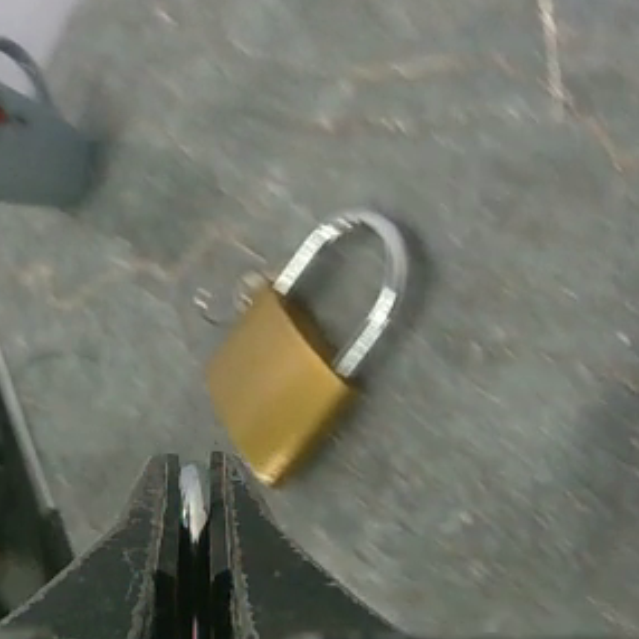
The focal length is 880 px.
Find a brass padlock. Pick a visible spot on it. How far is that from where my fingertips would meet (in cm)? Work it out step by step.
Where the fingertips would meet: pixel (199, 479), depth: about 14.9 cm
Brass padlock: pixel (275, 383), depth: about 32.2 cm
Ahead = object depth - fingertip depth = 32.2 - 14.9 = 17.3 cm
Right of the fingertips: about 2.6 cm
Down from the fingertips: about -1.1 cm
Distance = sqrt(ahead^2 + right^2 + down^2) = sqrt(17.3^2 + 2.6^2 + (-1.1)^2) = 17.5 cm
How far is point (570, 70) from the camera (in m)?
0.27
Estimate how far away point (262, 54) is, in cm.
39.9
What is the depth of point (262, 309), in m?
0.34
